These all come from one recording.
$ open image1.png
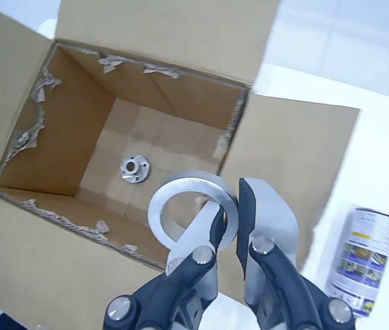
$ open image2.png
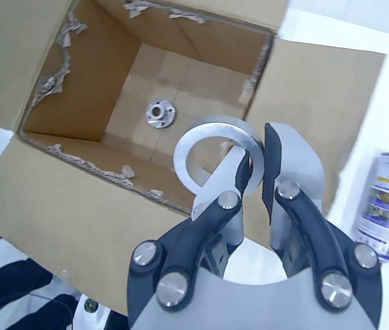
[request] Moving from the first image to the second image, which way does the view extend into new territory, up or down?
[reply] down
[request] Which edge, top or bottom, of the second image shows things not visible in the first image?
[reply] bottom
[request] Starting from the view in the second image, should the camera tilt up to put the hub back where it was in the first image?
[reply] yes
